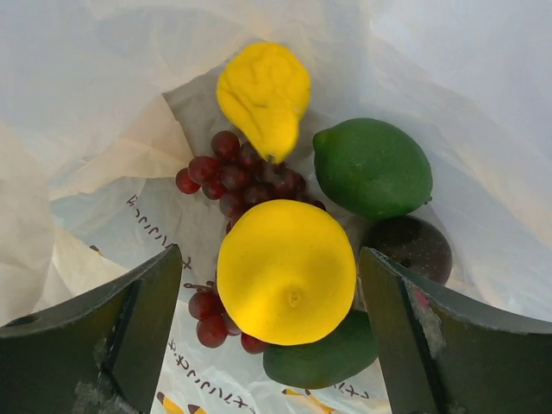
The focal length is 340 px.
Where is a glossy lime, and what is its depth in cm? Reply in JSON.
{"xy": [373, 166], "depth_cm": 21.5}
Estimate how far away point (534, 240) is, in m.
0.286
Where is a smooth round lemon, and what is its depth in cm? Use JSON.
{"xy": [286, 272], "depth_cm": 15.6}
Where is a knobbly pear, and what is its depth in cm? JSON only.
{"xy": [263, 90], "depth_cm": 20.6}
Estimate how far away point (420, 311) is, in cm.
8.8
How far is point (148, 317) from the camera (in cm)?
10.9
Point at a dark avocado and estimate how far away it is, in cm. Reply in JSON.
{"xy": [412, 246], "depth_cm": 22.4}
